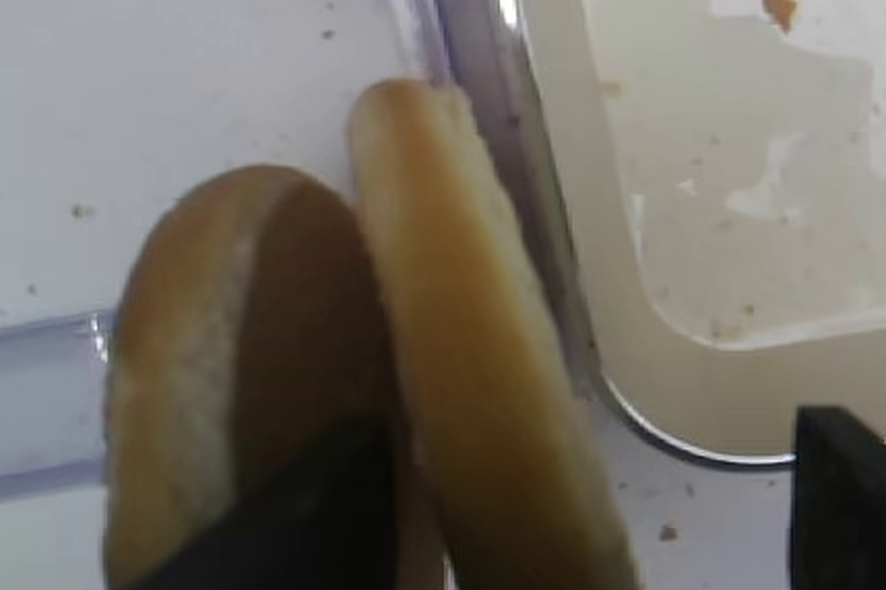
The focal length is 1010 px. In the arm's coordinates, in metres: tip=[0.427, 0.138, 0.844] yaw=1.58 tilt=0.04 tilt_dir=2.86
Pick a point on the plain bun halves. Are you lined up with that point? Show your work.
Plain bun halves: pixel (484, 444)
Going straight down, the gripper lands at: (595, 482)
Error right in the image ≈ -0.011 m
Error up in the image ≈ 0.019 m
Image right, in the arm's axes = (cos(yaw), sin(yaw)) = (cos(1.58), sin(1.58)) = (-0.009, 1.000)
Image up, in the arm's axes = (-sin(yaw), cos(yaw)) = (-1.000, -0.009)
Move = error right × image right + error up × image up = -0.011 × (-0.009, 1.000) + 0.019 × (-1.000, -0.009) = (-0.019, -0.011) m
Target = tip + move = (0.427, 0.138) + (-0.019, -0.011) = (0.408, 0.127) m
Distance to move = √((-0.019)² + (-0.011)²) = 0.022 m
Lined up (within 0.02 m)? 0.022 ≥ 0.02, so no
